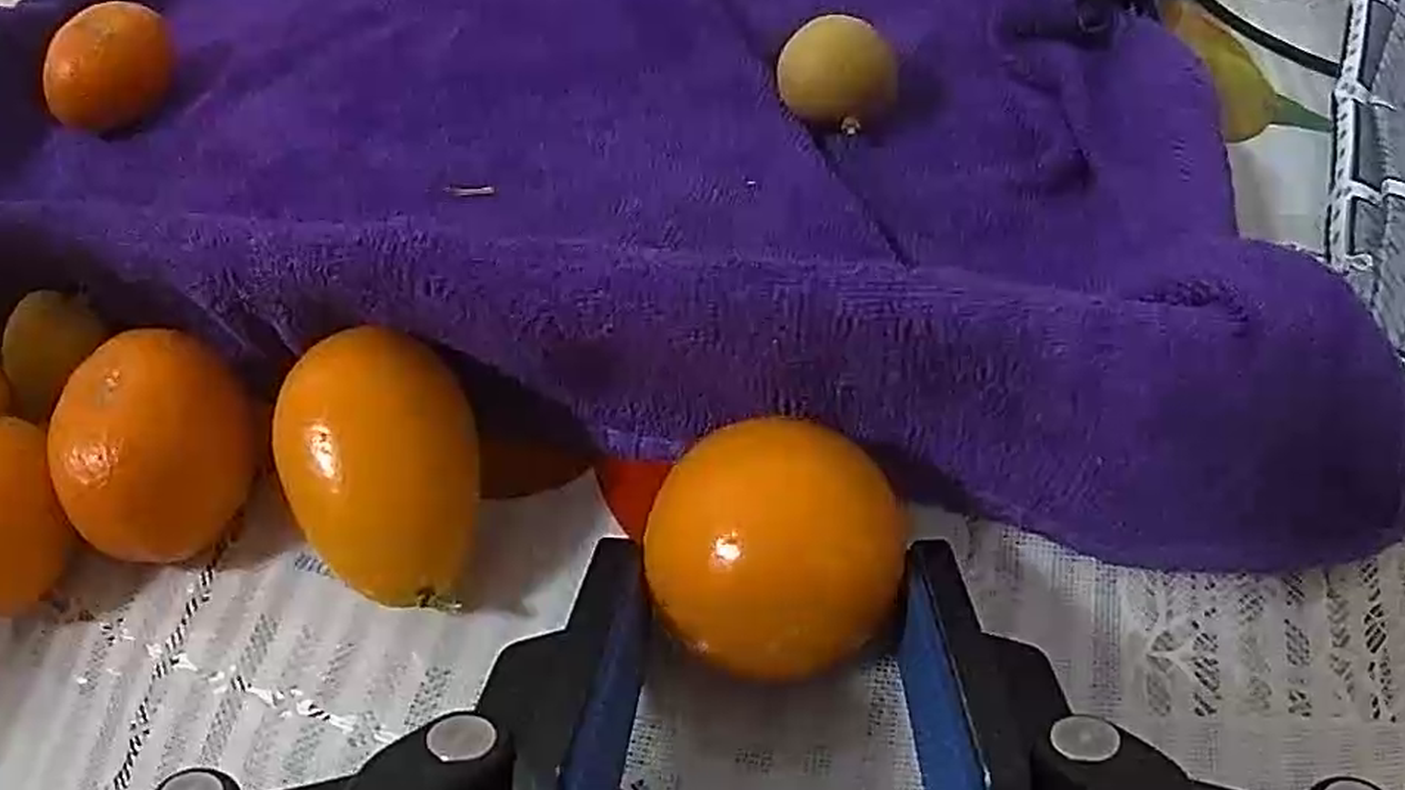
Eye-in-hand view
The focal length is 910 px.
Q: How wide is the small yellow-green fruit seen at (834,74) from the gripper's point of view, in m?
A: 0.023 metres.
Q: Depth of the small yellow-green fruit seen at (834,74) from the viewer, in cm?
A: 17.4 centimetres.
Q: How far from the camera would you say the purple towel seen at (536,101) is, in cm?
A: 19.7 centimetres.
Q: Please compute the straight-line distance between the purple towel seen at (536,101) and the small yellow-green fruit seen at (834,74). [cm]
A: 6.9 centimetres.
